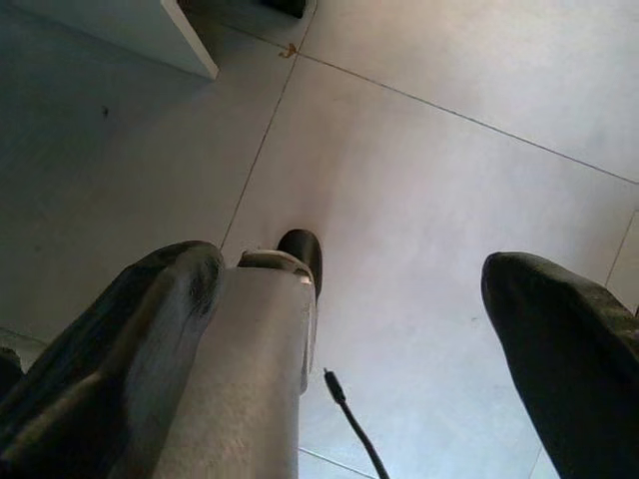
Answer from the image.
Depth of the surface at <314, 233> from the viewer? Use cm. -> Depth: 63.6cm.
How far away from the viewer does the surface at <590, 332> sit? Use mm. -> The camera is 64mm from the surface at <590, 332>.
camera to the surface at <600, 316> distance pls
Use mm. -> Around 64mm.
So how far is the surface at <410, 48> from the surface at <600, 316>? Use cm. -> Straight line: 66.1cm.
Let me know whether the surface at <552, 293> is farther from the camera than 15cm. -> No.
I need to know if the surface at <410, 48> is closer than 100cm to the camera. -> Yes.
